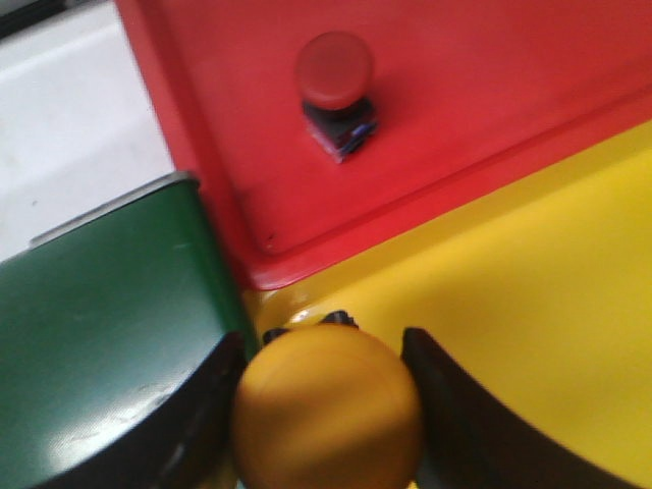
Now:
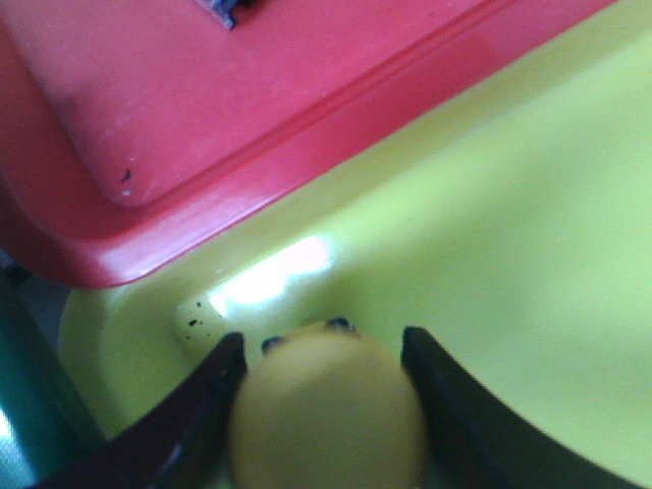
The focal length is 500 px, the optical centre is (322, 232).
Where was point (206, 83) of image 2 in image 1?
[322, 190]
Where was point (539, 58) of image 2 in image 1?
[504, 195]
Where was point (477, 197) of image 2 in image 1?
[471, 267]
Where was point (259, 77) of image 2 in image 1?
[352, 191]
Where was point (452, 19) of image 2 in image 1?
[460, 171]
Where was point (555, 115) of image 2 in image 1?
[516, 227]
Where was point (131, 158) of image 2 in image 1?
[275, 228]
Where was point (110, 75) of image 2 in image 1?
[270, 182]
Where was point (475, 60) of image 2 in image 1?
[470, 192]
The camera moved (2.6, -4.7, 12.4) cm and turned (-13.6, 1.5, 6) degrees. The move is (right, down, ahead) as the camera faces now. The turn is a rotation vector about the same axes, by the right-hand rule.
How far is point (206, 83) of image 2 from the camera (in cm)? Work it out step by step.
In image 1: (322, 190)
Lens distortion: small
Without the rotation = (322, 190) rotated by (13.6, -1.5, -6) degrees = (297, 67)
Disparity in x = 297 - 206 = 91 px
Pixels from centre = 297 - 322 = -25 px
Depth = (focal length * move right - pixels from centre * move ahead) / disparity = (500 * 2.6 - (-25) * 12.4) / 91 = (1300 - (-310)) / 91 = 1610 / 91 = 17.7 cm
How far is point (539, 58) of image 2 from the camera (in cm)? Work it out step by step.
In image 1: (504, 195)
Lens distortion: small
Without the rotation = (504, 195) rotated by (13.6, -1.5, -6) degrees = (487, 53)
Disparity in x = 487 - 539 = -52 px
Pixels from centre = 487 - 322 = 165 px
Depth = (focal length * move right - pixels from centre * move ahead) / disparity = (500 * 2.6 - 165 * 12.4) / (-52) = (1300 - 2046) / (-52) = -746 / (-52) = 14.3 cm
